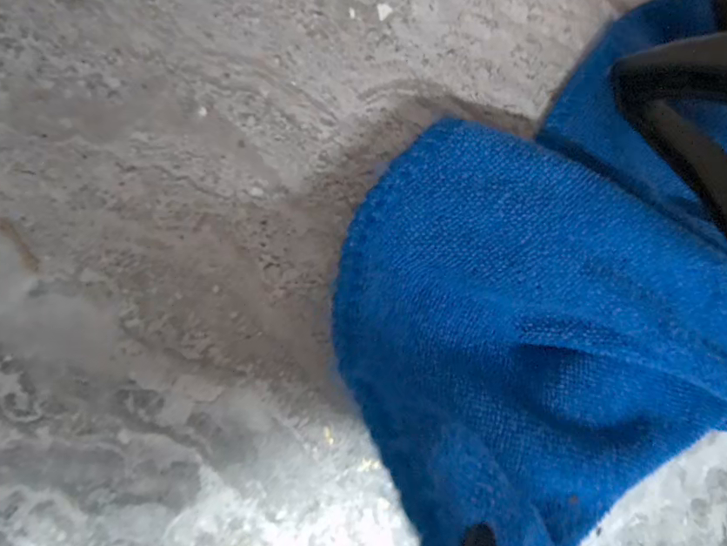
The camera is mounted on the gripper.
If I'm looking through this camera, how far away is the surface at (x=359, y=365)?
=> Roughly 13.6 cm
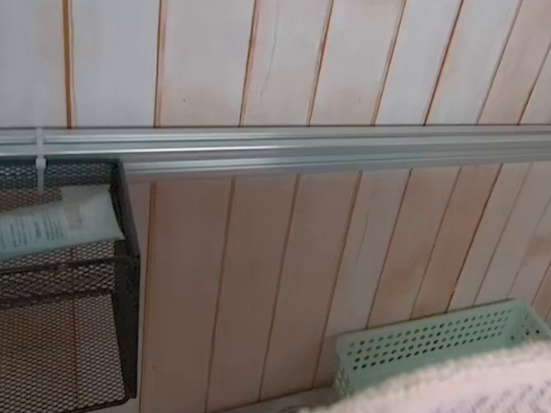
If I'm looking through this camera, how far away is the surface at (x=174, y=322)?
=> Roughly 63.2 cm
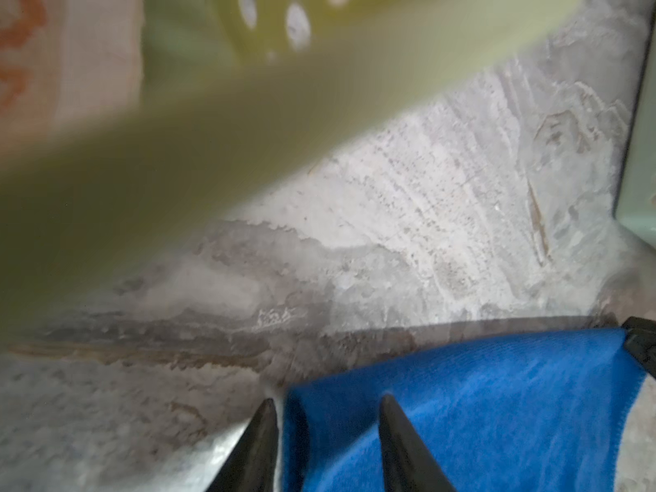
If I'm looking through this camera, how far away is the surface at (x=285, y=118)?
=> Roughly 9.7 cm
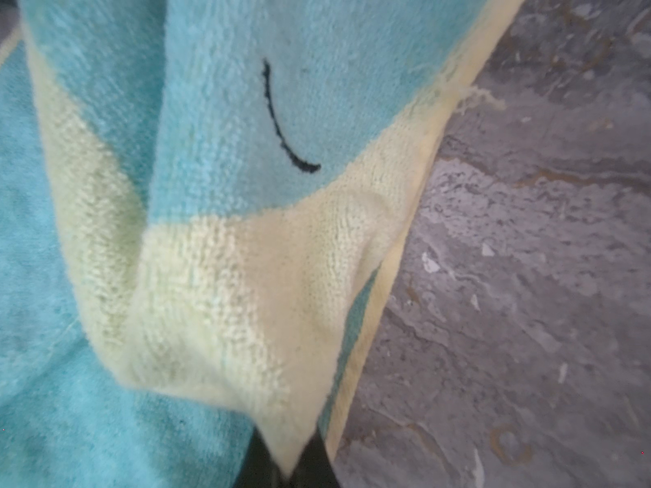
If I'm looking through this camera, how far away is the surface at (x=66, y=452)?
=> Roughly 8.7 cm
